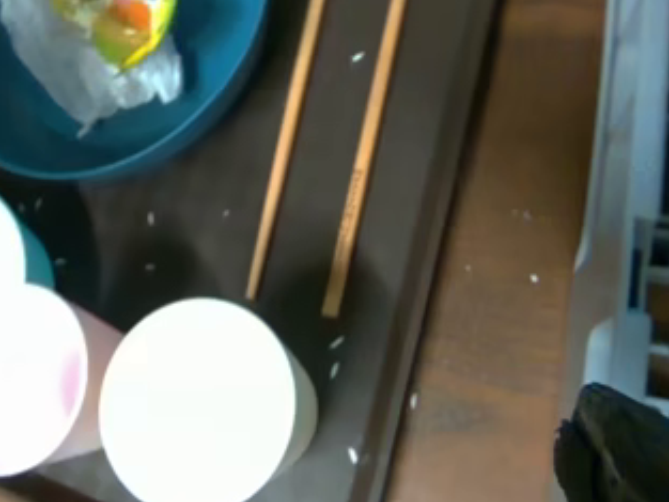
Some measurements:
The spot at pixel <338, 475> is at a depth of 12.5 in.
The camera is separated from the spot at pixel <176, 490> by 9.6 in.
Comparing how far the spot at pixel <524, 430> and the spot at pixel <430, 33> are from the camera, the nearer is the spot at pixel <524, 430>.
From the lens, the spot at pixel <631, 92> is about 9.5 in away.
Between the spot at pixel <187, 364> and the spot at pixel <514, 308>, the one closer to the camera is the spot at pixel <187, 364>.
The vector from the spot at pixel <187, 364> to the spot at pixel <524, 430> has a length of 5.7 in.
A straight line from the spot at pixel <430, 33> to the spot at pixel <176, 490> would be 9.8 in long.
